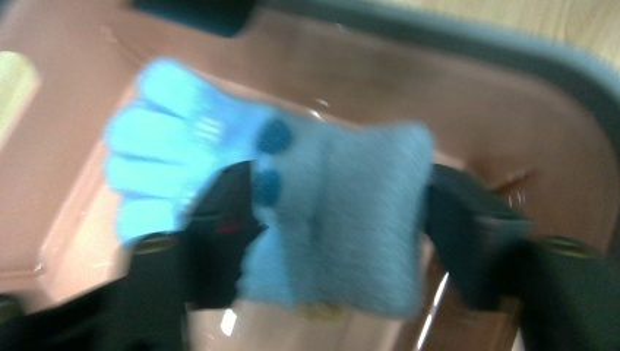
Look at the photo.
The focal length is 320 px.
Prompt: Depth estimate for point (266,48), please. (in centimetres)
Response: Its depth is about 14.8 cm.

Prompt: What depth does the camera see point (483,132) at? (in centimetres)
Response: 12.9 cm or so.

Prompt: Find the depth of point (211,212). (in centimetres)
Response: It's roughly 7.1 cm from the lens.

